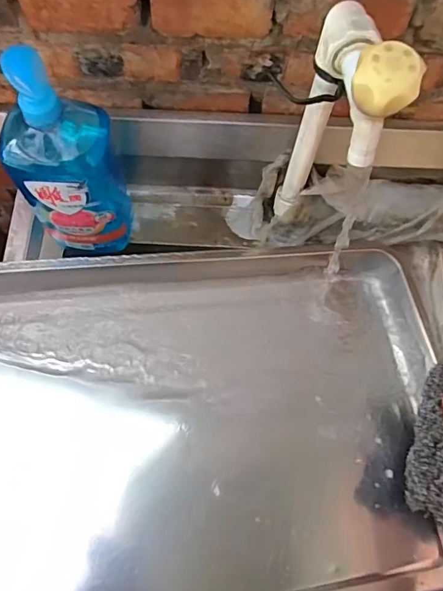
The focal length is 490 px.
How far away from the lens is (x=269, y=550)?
482mm

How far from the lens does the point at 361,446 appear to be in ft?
1.790

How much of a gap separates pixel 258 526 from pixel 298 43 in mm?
480

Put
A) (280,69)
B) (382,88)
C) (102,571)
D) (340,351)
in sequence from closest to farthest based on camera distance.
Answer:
(382,88), (102,571), (280,69), (340,351)

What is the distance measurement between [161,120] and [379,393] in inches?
16.40

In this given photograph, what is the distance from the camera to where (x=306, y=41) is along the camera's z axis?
1.570 ft

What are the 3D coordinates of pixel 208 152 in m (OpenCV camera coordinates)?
(-0.018, -0.184, 0.624)

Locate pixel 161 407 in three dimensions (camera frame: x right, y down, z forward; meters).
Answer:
(-0.064, 0.119, 0.515)

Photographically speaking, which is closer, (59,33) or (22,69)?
(22,69)

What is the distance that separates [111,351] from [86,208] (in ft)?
0.522

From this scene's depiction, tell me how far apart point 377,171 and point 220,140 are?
20.2 centimetres

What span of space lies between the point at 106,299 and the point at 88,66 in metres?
0.255

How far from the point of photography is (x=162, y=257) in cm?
53.7

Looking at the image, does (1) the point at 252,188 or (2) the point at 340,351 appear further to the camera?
(1) the point at 252,188

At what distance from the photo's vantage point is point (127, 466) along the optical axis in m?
0.494

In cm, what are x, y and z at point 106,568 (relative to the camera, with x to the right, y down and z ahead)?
(-10.9, 25.8, 45.7)

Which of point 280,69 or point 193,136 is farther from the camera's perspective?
point 193,136

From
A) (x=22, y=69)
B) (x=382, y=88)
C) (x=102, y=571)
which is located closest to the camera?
(x=382, y=88)

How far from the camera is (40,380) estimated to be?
0.493 m

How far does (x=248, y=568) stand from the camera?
0.469 m

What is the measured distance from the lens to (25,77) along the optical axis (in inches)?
15.80

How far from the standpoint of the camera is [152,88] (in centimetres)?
54.7

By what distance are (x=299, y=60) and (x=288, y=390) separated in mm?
353
